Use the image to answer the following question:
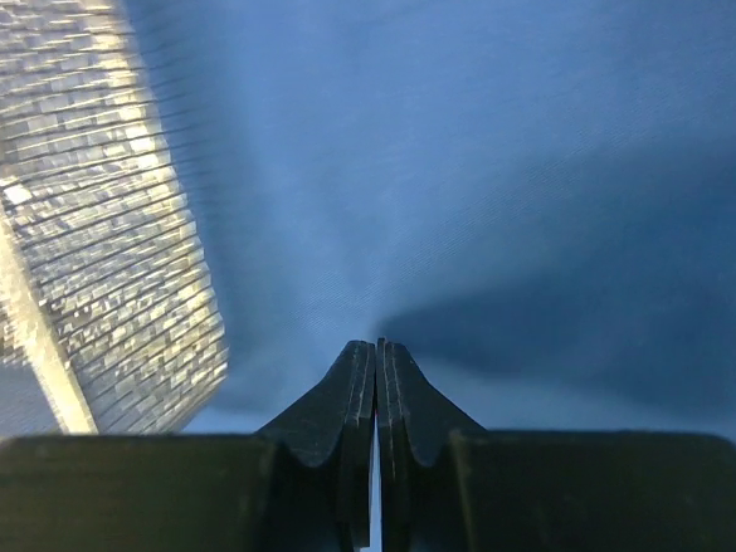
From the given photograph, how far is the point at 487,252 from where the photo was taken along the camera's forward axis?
131 mm

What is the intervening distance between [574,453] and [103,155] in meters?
0.152

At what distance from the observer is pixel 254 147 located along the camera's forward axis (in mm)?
152

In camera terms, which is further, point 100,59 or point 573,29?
point 100,59

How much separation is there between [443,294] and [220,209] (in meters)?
0.081

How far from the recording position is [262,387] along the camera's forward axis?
0.195m

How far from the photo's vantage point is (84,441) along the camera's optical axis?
0.108 ft

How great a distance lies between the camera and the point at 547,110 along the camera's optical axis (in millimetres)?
111

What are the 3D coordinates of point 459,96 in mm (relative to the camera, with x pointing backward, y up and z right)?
(-119, 43, 22)

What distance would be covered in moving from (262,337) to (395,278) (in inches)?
2.49

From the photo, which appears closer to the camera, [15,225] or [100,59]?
[15,225]

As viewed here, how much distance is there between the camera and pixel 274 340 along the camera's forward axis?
18.1 centimetres

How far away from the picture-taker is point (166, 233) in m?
0.165

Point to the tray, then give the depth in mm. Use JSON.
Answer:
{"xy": [116, 234], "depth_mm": 148}

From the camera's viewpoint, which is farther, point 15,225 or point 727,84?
point 15,225

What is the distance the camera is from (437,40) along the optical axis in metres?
0.117

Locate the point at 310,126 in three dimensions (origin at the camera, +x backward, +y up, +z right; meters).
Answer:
(-0.141, 0.042, -0.016)

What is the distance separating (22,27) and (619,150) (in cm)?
14.9
